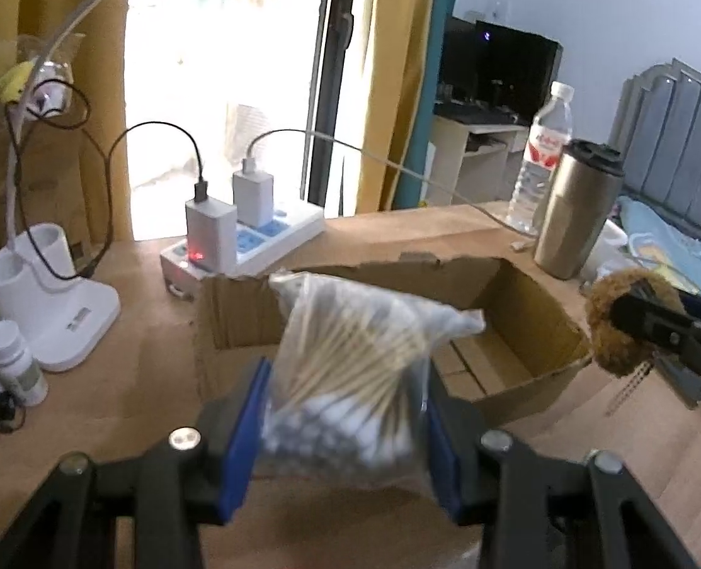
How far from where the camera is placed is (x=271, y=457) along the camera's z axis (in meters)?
0.10

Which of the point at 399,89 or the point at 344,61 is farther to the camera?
the point at 344,61

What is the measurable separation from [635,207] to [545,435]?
5.702 feet

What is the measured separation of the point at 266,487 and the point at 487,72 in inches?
75.78

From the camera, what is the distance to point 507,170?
1655 mm

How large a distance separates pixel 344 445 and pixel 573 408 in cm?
27.3

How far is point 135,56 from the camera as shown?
1288 millimetres

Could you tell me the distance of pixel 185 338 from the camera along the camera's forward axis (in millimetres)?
291

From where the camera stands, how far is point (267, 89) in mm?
1554

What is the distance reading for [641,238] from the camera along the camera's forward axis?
1196 mm

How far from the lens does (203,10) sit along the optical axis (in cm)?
119.2

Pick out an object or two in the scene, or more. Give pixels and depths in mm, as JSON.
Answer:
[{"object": "white desk lamp", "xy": [50, 299], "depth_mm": 246}, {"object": "power strip", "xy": [265, 237], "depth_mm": 380}, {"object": "plush", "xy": [609, 333], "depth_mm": 164}, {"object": "open cardboard box", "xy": [522, 350], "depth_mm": 314}]

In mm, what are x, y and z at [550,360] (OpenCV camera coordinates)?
(164, 63, 282)

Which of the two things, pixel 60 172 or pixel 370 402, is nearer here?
pixel 370 402

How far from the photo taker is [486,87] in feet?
5.29

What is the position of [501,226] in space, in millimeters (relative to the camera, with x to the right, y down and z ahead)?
(223, -84, 538)

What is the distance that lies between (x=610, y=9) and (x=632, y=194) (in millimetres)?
1035

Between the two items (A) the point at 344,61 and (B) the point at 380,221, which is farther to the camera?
(A) the point at 344,61
